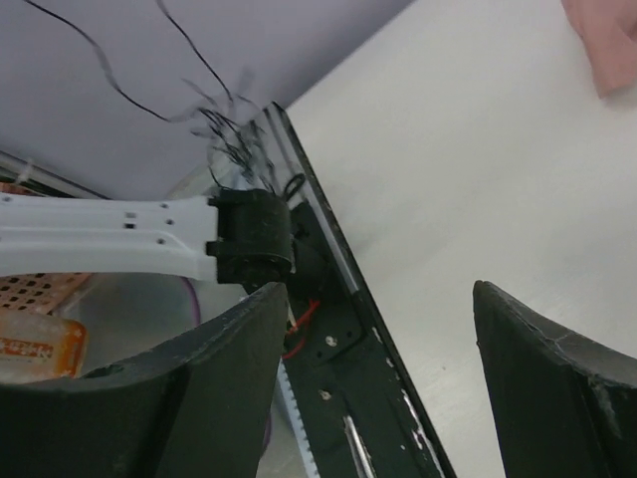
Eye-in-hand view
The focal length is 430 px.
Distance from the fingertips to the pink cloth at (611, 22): 36.2cm.
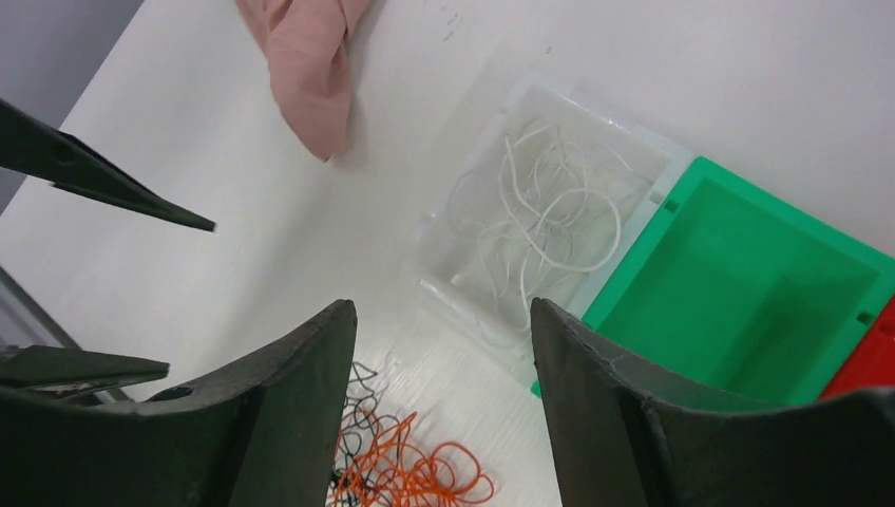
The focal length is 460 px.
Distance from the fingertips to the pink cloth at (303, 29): 34.5cm.
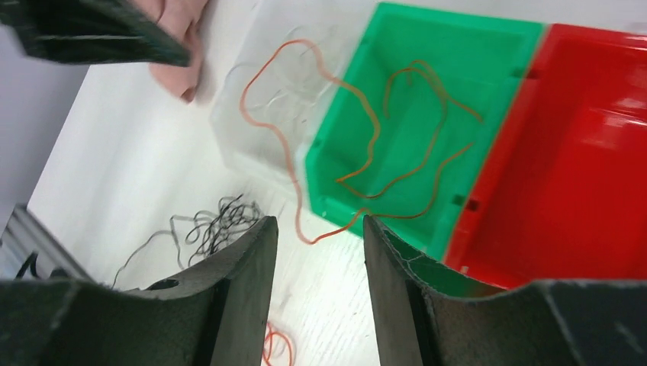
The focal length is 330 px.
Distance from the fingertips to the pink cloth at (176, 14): 43.0cm.
